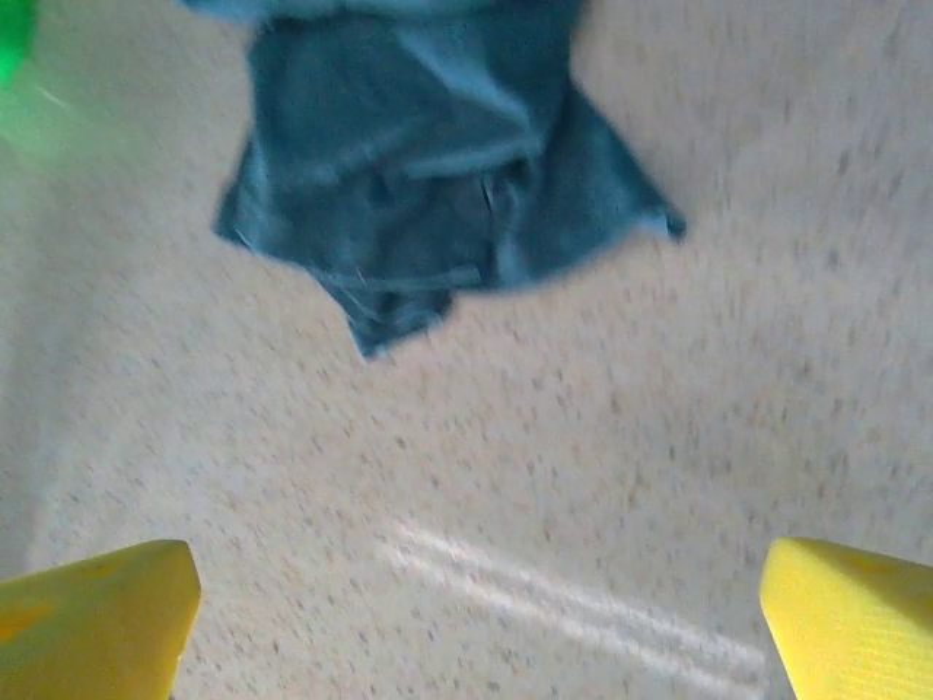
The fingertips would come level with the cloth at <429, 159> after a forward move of 17.1 centimeters.
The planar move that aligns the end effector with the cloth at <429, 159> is 1.8 centimeters left and 4.2 centimeters up.
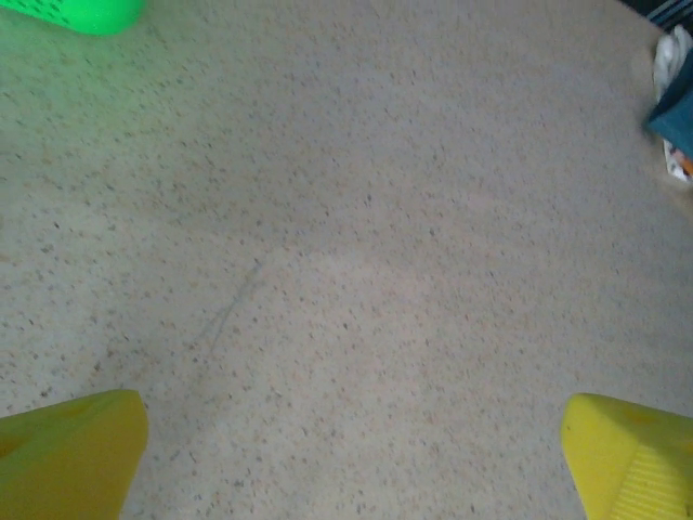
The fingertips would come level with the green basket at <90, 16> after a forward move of 21.4 centimeters.
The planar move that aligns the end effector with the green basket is 15.6 centimeters left and 8.9 centimeters up.
